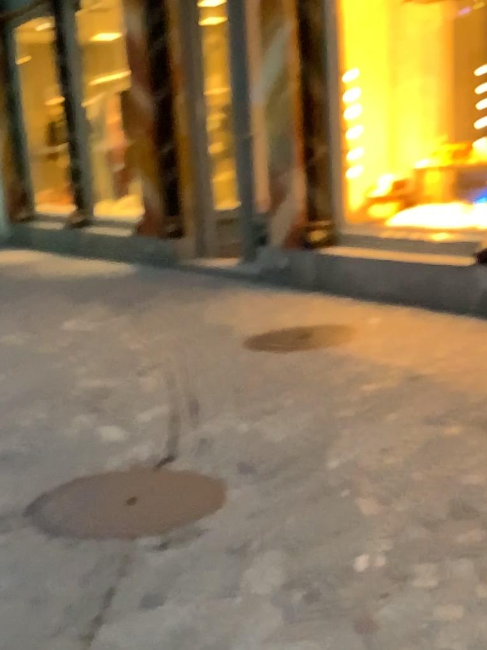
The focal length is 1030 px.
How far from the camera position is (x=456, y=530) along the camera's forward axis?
10.4 feet

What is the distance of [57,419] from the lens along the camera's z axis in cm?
477

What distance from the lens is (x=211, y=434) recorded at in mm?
4440

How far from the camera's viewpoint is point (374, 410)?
453 centimetres

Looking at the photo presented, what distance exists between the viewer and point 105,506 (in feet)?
12.0

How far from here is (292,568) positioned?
3.00 m
